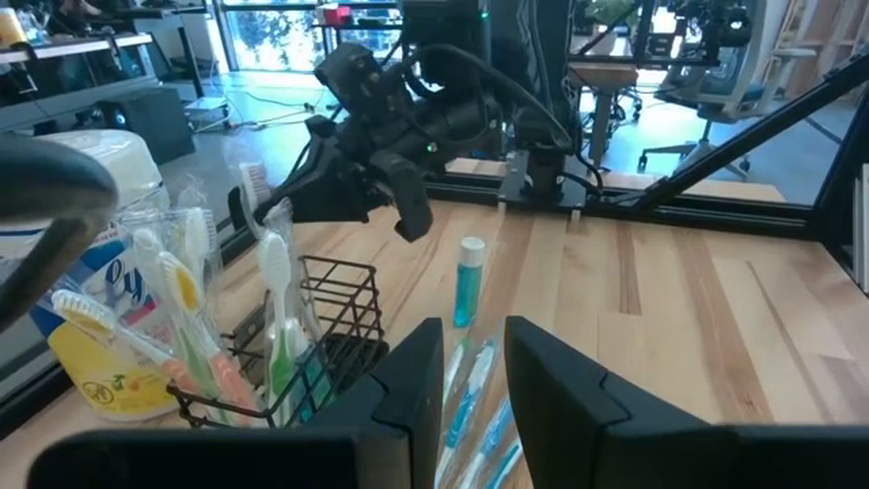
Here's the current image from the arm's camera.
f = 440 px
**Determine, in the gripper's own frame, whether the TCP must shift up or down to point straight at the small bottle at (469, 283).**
Down.

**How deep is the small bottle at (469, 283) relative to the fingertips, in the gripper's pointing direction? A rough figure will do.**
Roughly 29 cm.

